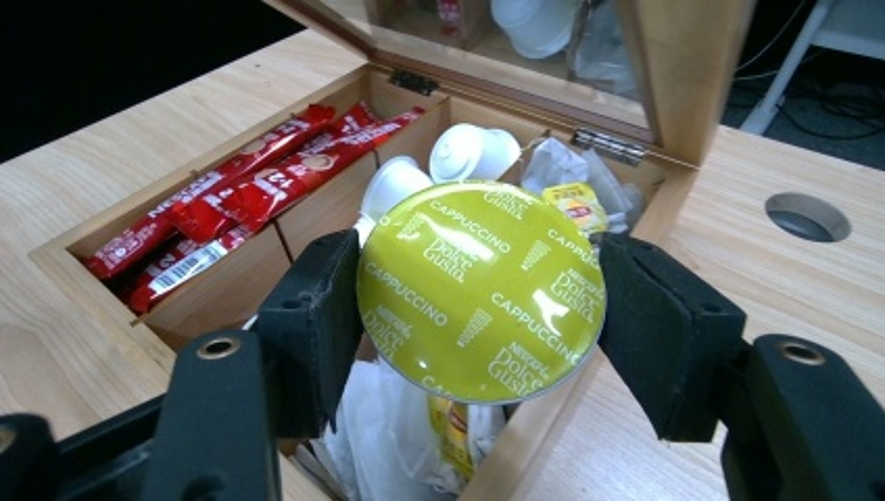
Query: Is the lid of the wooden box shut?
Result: No, the lid is standing open.
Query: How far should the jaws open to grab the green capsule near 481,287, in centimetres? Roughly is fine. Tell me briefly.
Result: 5 centimetres, roughly.
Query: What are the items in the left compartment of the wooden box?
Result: Red Nescafé stick packets
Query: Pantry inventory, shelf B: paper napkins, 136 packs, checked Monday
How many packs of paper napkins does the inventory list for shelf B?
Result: 136 packs
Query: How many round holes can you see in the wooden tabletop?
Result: One
